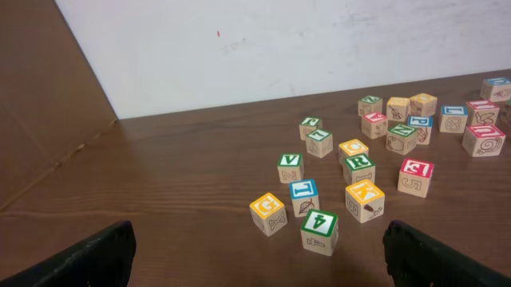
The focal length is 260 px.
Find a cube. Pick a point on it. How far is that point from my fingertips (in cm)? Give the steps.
Where the fingertips would meet: at (255, 235), depth ≈ 9.5 cm
Cube: at (364, 194), depth ≈ 27.6 cm
Ahead = object depth − fingertip depth = 27.6 − 9.5 = 18.1 cm
Right of the fingertips ≈ 11.5 cm
Down from the fingertips ≈ 2.1 cm
Straight-line distance = √(ahead² + right² + down²) = √(18.1² + 11.5² + 2.1²) = 21.5 cm
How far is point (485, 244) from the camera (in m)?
0.237
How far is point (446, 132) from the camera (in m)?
0.384
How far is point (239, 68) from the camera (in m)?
0.595
